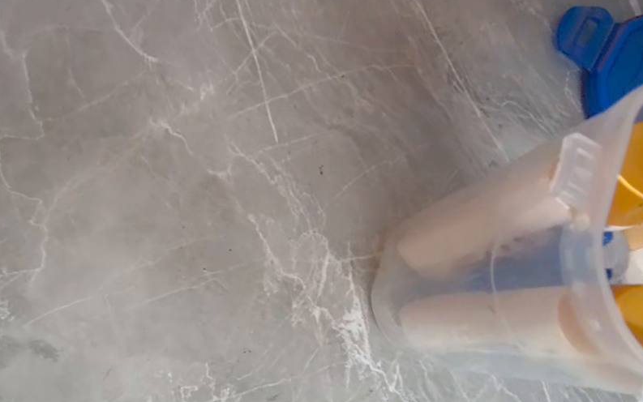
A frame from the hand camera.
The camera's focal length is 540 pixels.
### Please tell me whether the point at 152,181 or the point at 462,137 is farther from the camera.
The point at 462,137.

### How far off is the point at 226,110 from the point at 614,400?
24.1 cm.

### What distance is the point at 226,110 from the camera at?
26.3 cm.

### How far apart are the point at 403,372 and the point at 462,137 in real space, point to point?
11.6 cm.

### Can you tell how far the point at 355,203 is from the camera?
27.4 cm.

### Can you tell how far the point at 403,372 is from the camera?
26.2 cm.

